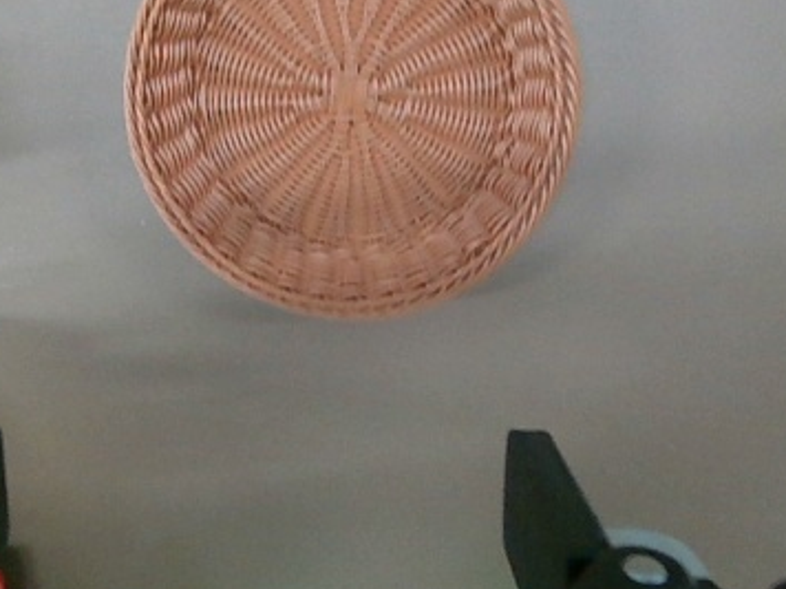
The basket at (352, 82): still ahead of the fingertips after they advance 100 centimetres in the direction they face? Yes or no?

no

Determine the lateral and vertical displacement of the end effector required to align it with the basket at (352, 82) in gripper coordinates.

Shift 3.3 centimetres right and 4.1 centimetres up.

